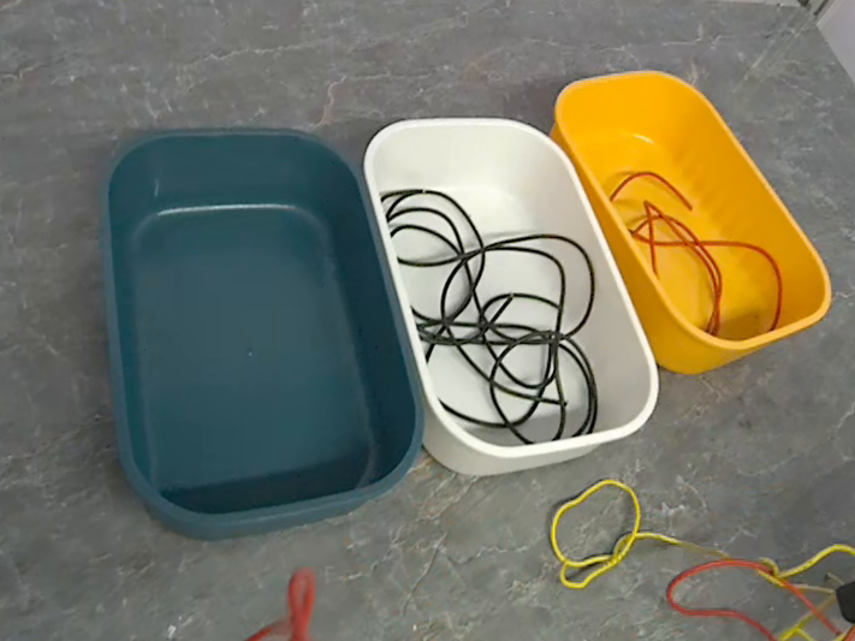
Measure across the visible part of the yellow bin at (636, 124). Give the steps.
True size: about 24.3 cm
Edge pixels: (629, 72), (757, 348)
Apparent size = sqrt((757 - 629)^2 + (348 - 72)^2) = 304 px
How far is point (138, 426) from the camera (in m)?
0.469
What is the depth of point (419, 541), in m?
0.497
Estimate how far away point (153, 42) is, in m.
0.640
